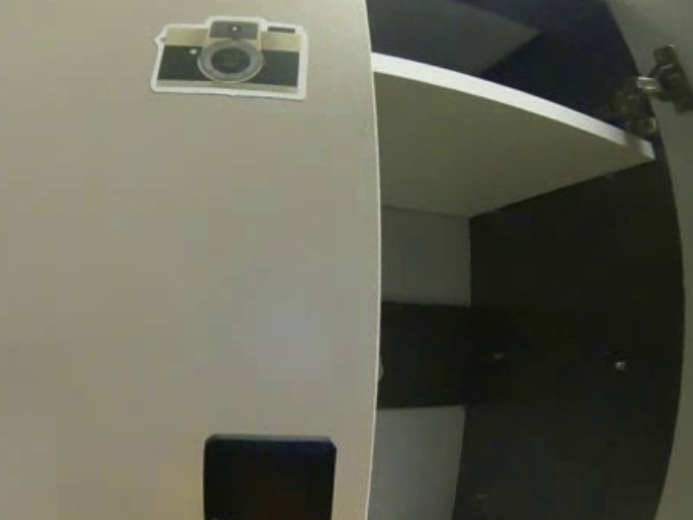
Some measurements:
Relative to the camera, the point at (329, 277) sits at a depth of 15.3 cm.
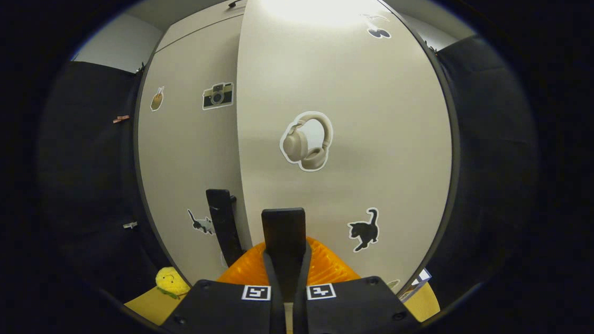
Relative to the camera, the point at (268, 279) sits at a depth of 7.0 cm.
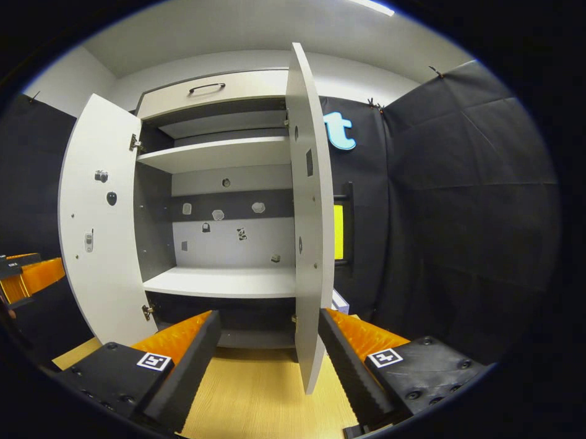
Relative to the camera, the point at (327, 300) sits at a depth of 21.4 cm.
